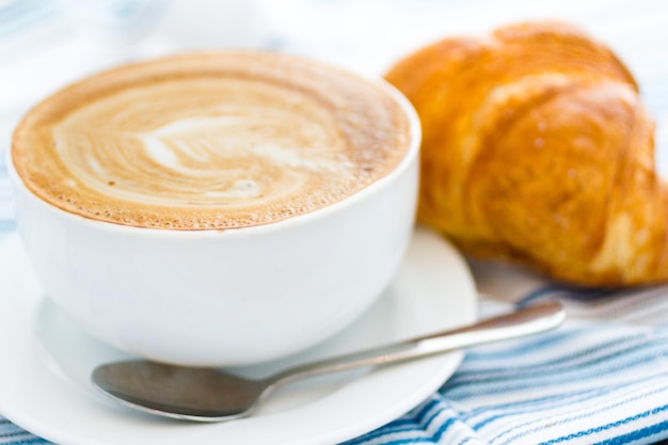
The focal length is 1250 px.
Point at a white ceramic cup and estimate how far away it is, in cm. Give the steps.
Location: (226, 272)
Endpoints: (47, 291), (402, 253)
Size in pixels = sqrt((402 - 47)^2 + (291 - 253)^2) = 357 px
True size ≈ 9.3 cm
Depth = focal length * true size / size in pixels = 1250 * 9.3 / 357 = 32.6 cm
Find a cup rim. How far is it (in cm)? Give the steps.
Location: (253, 228)
Endpoints: (13, 193), (416, 158)
Size in pixels = sqrt((416 - 13)^2 + (193 - 158)^2) = 405 px
True size ≈ 10.8 cm
Depth = focal length * true size / size in pixels = 1250 * 10.8 / 405 = 33.3 cm
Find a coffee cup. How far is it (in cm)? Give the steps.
Location: (217, 202)
Endpoints: (18, 215), (415, 189)
Size in pixels = sqrt((415 - 18)^2 + (215 - 189)^2) = 398 px
True size ≈ 10.7 cm
Depth = focal length * true size / size in pixels = 1250 * 10.7 / 398 = 33.6 cm
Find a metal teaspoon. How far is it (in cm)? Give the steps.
Location: (245, 394)
Endpoints: (101, 391), (562, 320)
Size in pixels = sqrt((562 - 101)^2 + (391 - 320)^2) = 466 px
True size ≈ 12.6 cm
Depth = focal length * true size / size in pixels = 1250 * 12.6 / 466 = 33.8 cm
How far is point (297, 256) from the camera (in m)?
0.322
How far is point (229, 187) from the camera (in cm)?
33.5
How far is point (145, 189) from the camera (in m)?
0.332
